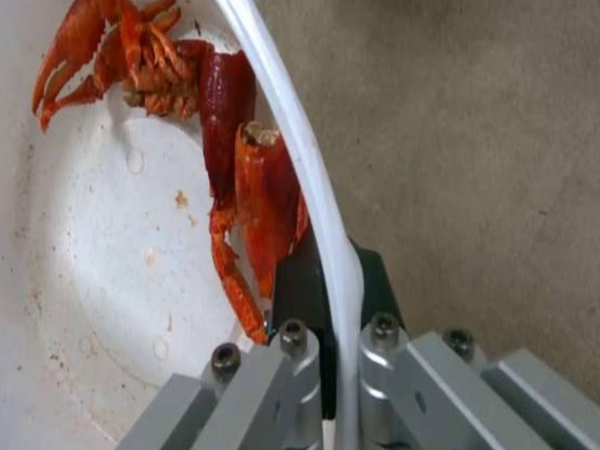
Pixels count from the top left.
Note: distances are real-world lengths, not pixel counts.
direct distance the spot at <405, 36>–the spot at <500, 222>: 12.6in
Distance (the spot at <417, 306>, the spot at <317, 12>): 19.9in
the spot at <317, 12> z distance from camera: 28.8in
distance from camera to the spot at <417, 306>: 28.3in
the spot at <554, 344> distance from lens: 25.2in
